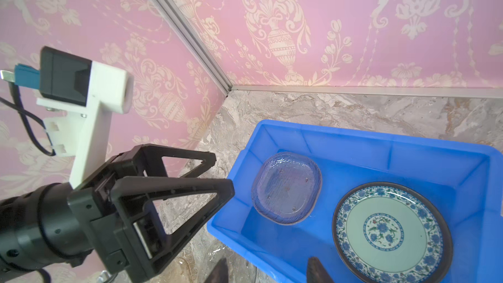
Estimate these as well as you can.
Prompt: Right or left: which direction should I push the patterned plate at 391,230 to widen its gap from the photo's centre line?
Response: Right

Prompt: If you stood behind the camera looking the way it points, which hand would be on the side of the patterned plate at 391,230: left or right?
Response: Right

